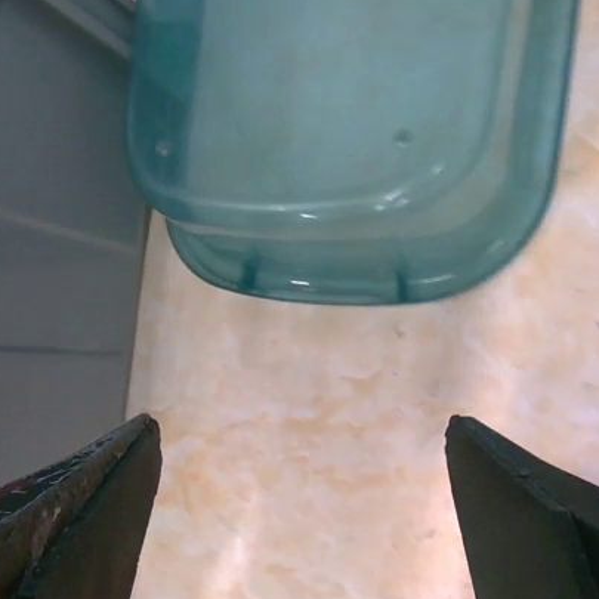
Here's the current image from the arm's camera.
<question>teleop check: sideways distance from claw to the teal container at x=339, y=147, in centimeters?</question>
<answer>1.6 centimeters to the right</answer>
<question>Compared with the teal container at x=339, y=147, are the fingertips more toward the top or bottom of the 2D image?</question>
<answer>Bottom</answer>
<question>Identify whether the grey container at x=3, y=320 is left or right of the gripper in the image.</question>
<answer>Left</answer>
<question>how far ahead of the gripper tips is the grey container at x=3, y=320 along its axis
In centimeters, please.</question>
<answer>12.3 centimeters</answer>
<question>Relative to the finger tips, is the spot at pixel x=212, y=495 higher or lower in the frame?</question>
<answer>Lower</answer>
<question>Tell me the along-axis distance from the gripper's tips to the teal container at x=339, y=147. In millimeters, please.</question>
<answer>241 millimeters</answer>
